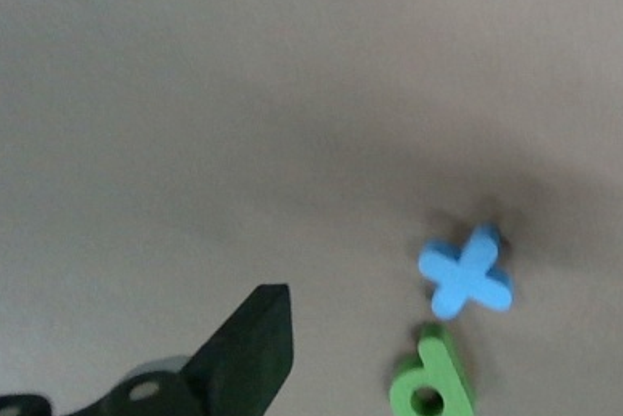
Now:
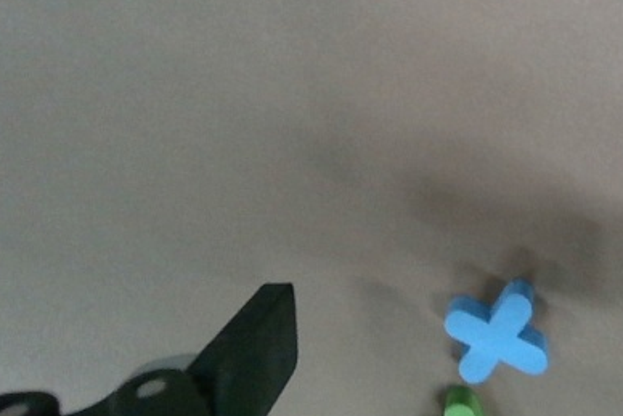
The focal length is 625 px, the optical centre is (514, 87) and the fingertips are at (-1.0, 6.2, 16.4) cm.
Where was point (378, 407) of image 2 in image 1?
[357, 343]
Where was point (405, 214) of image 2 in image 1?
[381, 170]
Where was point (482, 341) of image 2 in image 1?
[452, 280]
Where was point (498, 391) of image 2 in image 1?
[467, 325]
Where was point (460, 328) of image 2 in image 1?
[432, 269]
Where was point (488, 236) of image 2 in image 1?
[459, 186]
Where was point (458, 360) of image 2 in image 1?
[430, 298]
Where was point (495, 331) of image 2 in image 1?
[464, 271]
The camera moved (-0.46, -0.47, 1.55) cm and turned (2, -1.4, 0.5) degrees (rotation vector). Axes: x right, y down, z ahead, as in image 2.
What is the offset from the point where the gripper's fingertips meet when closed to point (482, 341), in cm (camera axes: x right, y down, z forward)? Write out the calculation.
Same point in image 1: (452, 280)
Lens distortion: small
With the camera's turn undone = (452, 280) rotated by (-2, 1.4, -0.5) degrees = (469, 304)
Shift in y = 304 - 341 = -37 px
Pixels from centre = 304 - 87 = 217 px
Depth = (focal length * move down - pixels from centre * move ahead) / shift = (625 * (-0.47) - 217 * 1.55) / (-37) = (-293.75 - 336.35) / (-37) = -630.1 / (-37) = 17.0 cm
Right of the camera = (x - centre x) * depth / focal length = (482 - 514) * 17.0 / 625 = -0.9 cm
Down from the camera = (y - centre y) * depth / focal length = (341 - 87) * 17.0 / 625 = 6.9 cm
Offset = (right, down, depth) - fingertips = (-0.9, 6.9, 17.0) - (-1.0, 6.2, 16.4) = (0.1, 0.7, 0.6) cm
Between the fingers? maybe
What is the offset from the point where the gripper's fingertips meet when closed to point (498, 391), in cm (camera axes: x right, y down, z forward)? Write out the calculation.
Same point in image 1: (467, 325)
Lens distortion: small
With the camera's turn undone = (467, 325) rotated by (-2, 1.4, -0.5) degrees = (484, 350)
Shift in y = 350 - 391 = -41 px
Pixels from centre = 350 - 87 = 263 px
Depth = (focal length * move down - pixels from centre * move ahead) / shift = (625 * (-0.47) - 263 * 1.55) / (-41) = (-293.75 - 407.65) / (-41) = -701.4 / (-41) = 17.1 cm
Right of the camera = (x - centre x) * depth / focal length = (498 - 514) * 17.1 / 625 = -0.4 cm
Down from the camera = (y - centre y) * depth / focal length = (391 - 87) * 17.1 / 625 = 8.3 cm
Offset = (right, down, depth) - fingertips = (-0.4, 8.3, 17.1) - (-1.0, 6.2, 16.4) = (0.6, 2.1, 0.7) cm
Between the fingers? no
